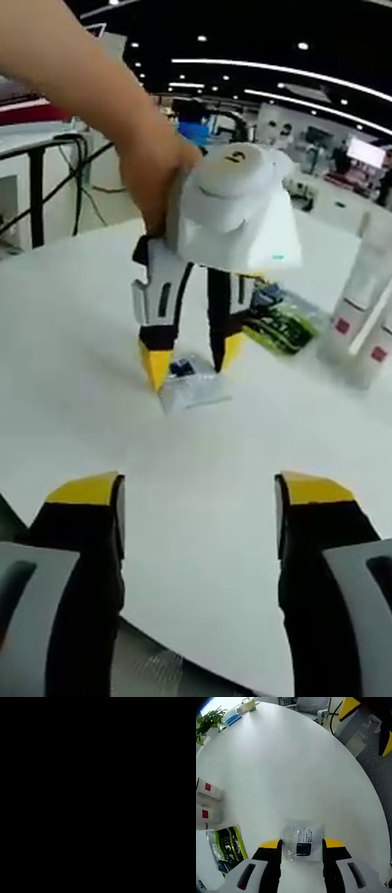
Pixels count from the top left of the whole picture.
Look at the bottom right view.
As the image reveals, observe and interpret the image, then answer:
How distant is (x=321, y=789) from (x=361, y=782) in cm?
8.9

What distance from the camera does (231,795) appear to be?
14.4 cm

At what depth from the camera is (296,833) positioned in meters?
0.115

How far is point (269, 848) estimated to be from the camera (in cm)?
7.9

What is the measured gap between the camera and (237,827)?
123 mm

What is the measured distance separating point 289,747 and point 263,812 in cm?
13.9

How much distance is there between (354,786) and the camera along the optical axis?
5.11 inches

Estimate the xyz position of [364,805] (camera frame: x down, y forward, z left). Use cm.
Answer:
(1.7, 11.7, -12.9)

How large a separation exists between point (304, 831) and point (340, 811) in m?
0.063

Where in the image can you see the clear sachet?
(302, 842)

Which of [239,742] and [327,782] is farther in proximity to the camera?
[239,742]

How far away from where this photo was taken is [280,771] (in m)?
0.148

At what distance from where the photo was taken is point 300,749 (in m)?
0.162

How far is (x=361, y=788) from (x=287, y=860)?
0.182 metres

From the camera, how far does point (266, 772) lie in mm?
150

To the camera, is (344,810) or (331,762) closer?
(344,810)

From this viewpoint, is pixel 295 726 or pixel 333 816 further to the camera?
pixel 295 726

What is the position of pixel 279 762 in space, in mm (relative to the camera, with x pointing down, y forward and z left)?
(-61, 154, 29)
